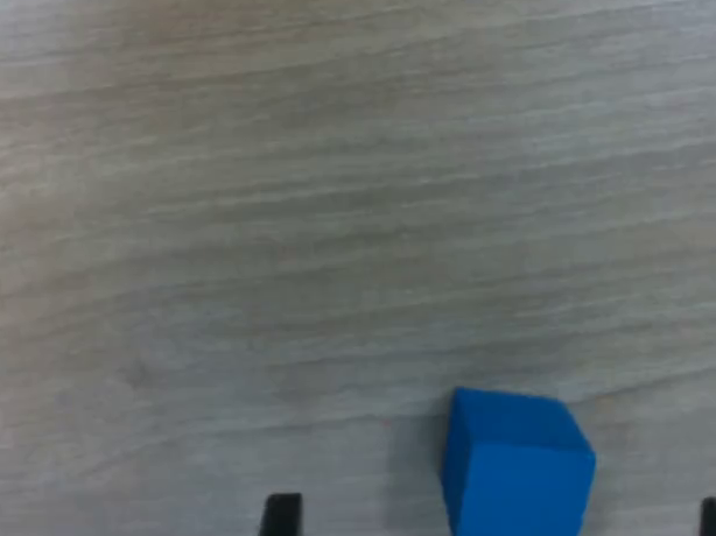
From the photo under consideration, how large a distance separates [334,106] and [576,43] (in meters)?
0.052

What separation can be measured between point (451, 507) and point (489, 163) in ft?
0.248

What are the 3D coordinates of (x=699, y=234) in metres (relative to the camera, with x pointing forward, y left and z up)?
(0.160, -0.075, 0.007)

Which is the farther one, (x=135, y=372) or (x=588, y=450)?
(x=135, y=372)

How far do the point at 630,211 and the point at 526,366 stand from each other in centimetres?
4.2

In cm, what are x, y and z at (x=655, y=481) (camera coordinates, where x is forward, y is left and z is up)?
(17.7, -7.3, -5.2)

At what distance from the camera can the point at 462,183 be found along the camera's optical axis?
0.156 m

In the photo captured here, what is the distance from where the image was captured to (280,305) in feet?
0.535

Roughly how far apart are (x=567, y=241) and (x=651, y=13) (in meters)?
0.050

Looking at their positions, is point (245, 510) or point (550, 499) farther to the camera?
point (245, 510)

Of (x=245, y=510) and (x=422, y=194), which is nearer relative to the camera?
(x=422, y=194)

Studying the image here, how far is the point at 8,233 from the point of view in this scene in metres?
0.158

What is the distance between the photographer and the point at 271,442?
17.2cm

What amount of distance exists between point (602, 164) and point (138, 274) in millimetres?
105

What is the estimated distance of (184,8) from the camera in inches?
5.73

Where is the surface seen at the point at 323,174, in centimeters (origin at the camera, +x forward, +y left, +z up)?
(15.5, 0.8, 2.1)

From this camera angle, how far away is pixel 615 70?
0.493 feet

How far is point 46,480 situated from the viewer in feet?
0.571

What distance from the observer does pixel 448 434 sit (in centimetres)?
17.1

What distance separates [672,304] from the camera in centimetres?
16.4

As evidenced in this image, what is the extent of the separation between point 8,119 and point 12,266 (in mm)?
32
